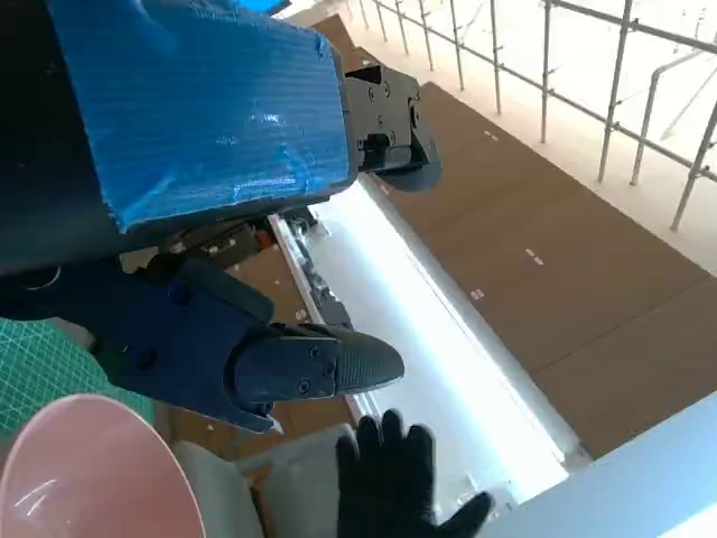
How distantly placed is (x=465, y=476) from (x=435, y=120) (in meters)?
2.141

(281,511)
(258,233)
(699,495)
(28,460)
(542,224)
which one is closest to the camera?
(28,460)

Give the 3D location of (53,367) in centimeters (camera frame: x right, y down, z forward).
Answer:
(-30.4, 9.5, 43.5)

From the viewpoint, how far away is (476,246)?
211.1 centimetres

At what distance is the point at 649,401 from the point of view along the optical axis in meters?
1.443

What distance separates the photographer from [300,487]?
4.677ft

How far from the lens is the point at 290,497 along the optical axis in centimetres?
141.6

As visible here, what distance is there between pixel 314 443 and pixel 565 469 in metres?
0.856

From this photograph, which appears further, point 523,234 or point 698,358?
point 523,234

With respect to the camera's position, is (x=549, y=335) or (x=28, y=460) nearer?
(x=28, y=460)

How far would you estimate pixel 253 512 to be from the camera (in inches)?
54.28

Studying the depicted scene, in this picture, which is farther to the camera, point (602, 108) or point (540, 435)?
point (602, 108)

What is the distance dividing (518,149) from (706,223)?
98.5cm

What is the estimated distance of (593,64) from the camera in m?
2.565

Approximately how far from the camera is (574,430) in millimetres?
1473

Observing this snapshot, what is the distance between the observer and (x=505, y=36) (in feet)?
9.990

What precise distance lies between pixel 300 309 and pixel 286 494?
0.905 meters

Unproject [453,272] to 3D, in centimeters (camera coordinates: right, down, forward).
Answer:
(45.1, 0.5, 206.5)

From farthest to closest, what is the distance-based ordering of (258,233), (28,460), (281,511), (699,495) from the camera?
(258,233) → (281,511) → (699,495) → (28,460)

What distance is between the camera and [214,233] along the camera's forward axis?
9.223 ft

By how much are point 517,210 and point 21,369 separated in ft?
6.957

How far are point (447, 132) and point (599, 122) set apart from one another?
91.1 centimetres

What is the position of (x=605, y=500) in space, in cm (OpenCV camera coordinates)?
(45.7, 42.1, 80.0)
